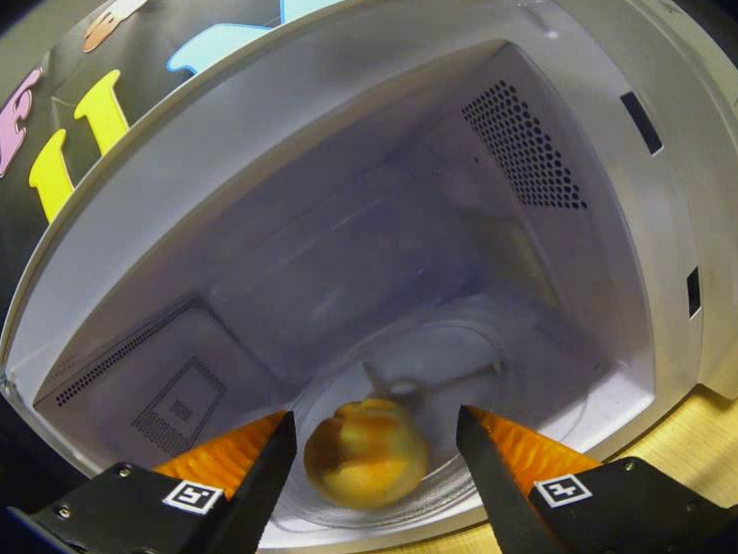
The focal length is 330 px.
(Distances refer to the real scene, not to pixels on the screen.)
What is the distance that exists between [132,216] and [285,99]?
2.17 inches

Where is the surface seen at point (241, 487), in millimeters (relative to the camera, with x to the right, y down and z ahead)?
(-40, 74, 76)

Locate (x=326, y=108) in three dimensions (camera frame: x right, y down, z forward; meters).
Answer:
(-0.011, -0.048, 0.072)

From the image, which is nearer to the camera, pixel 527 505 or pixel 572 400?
pixel 527 505

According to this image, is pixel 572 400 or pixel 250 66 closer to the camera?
pixel 250 66

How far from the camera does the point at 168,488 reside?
0.060 meters

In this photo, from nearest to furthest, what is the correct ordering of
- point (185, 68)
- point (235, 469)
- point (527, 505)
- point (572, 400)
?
point (527, 505)
point (235, 469)
point (572, 400)
point (185, 68)

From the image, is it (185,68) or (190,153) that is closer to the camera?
(190,153)

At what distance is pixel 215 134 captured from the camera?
0.071m

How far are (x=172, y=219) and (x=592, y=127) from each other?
12.5 cm

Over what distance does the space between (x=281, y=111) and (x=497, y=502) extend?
0.146m

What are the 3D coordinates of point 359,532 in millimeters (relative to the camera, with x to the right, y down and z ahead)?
(-6, 148, 117)

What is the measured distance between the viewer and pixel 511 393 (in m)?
0.162

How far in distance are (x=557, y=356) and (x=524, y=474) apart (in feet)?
0.356

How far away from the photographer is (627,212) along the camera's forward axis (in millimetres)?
81

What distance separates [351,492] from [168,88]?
0.601 metres

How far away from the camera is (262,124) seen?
7.2 cm

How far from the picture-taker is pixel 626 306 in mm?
105

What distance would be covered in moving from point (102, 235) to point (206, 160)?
0.042 meters

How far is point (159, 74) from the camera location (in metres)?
0.353

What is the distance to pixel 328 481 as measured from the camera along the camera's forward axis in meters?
0.119

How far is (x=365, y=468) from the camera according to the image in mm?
117

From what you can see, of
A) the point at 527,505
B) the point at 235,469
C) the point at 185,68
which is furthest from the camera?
the point at 185,68
